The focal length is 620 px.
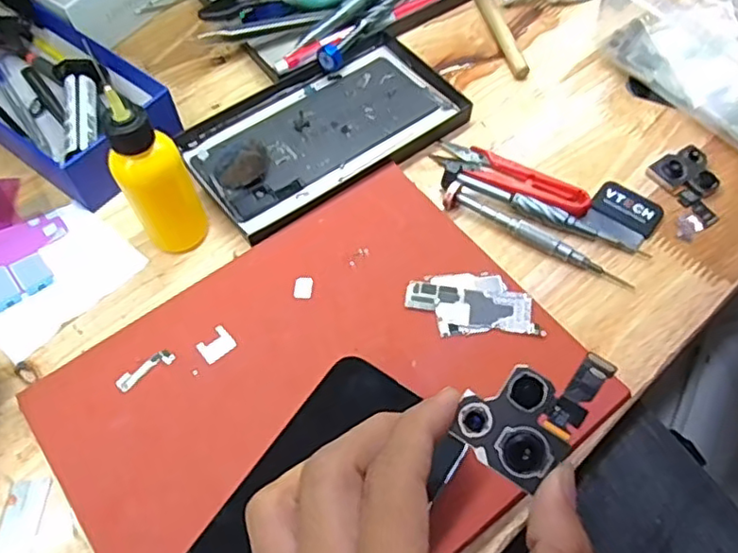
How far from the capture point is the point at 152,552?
0.276 meters

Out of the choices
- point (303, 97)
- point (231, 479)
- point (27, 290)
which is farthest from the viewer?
point (303, 97)

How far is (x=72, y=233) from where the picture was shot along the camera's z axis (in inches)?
14.73

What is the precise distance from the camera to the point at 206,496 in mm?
287

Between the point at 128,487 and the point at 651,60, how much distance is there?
16.34 inches

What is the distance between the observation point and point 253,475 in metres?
0.291

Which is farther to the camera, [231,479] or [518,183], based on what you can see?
[518,183]

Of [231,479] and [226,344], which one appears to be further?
[226,344]

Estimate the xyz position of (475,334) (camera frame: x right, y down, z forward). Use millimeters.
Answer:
(58, 31, 331)

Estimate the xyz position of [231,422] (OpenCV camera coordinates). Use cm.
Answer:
(-6.8, 7.2, 30.5)

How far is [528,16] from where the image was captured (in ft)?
1.524

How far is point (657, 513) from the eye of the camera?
0.427 m

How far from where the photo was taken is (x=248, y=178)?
15.15 inches

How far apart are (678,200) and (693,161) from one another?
0.031 m

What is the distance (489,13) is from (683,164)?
7.07 inches

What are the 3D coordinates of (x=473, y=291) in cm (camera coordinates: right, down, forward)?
(5.8, 0.9, 34.2)

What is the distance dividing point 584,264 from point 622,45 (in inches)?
7.44

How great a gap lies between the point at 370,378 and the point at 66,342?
17.1 centimetres

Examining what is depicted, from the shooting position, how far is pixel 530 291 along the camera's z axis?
0.352 metres

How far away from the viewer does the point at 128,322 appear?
13.63 inches

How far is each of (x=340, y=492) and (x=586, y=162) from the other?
0.295m

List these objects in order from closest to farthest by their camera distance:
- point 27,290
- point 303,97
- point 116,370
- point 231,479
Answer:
point 231,479 → point 116,370 → point 27,290 → point 303,97

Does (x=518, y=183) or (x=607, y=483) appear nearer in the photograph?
(x=518, y=183)
